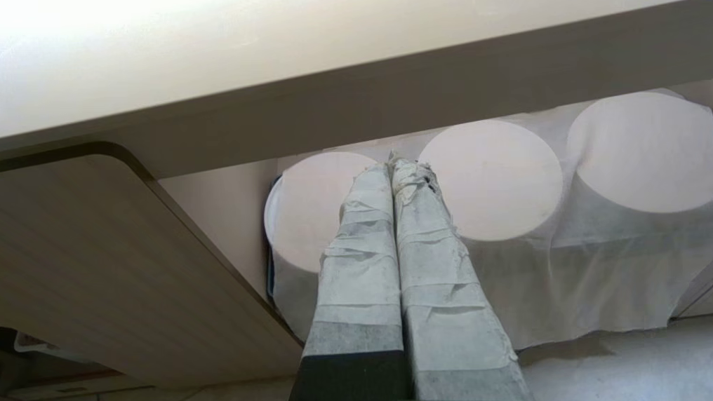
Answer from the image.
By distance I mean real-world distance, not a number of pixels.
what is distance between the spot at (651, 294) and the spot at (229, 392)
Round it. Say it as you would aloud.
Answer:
ninety-seven centimetres
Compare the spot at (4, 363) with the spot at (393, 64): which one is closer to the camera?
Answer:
the spot at (393, 64)
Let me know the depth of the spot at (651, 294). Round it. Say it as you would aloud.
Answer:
eighty-five centimetres
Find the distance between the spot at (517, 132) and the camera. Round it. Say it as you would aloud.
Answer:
eighty centimetres
